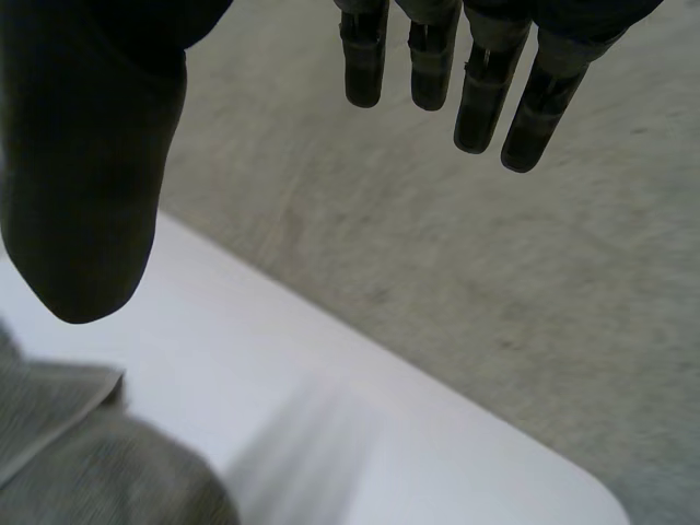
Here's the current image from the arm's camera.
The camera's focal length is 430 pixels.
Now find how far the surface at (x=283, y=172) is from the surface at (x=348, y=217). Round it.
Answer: My estimate is 13 cm.
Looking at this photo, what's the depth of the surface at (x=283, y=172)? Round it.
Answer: Close to 68 cm.
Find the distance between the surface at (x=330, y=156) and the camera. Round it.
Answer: Maybe 66 cm.
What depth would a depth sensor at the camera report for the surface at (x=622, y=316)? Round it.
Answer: Estimated at 58 cm.
